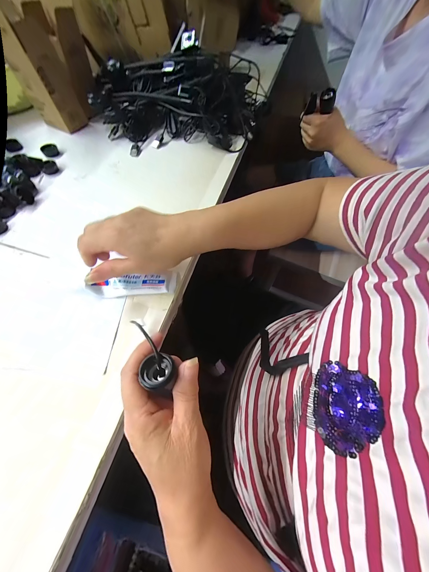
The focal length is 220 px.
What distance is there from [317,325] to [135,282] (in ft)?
0.740

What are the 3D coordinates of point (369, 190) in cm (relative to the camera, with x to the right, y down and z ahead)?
(16.9, -10.4, 23.9)

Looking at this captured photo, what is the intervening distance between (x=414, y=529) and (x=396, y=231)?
226 millimetres

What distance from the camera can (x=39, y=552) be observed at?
0.178m

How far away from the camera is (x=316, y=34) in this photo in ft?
2.072

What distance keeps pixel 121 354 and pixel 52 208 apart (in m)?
0.267

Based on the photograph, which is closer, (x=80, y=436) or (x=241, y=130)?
(x=80, y=436)

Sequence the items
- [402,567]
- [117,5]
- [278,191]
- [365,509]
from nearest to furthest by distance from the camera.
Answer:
[402,567] → [365,509] → [278,191] → [117,5]

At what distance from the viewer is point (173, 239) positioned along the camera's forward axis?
0.774 feet

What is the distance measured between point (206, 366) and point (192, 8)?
1019 millimetres

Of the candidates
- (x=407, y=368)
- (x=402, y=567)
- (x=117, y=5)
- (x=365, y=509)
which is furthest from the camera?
(x=117, y=5)

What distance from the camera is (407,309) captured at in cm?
18.8

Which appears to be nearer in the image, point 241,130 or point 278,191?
point 278,191

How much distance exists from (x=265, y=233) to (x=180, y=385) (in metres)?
0.220

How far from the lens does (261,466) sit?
27.0cm

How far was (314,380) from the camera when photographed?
21.0 centimetres

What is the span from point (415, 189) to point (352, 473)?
24.6cm

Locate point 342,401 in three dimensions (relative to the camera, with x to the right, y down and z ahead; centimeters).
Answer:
(11.3, 10.2, 19.4)

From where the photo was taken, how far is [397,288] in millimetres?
200

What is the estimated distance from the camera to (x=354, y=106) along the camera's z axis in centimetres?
50.0

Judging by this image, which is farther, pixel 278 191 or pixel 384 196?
pixel 278 191

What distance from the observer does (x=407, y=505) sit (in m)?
0.135

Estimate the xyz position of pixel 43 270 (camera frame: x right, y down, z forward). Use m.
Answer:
(-0.230, -0.021, 0.296)
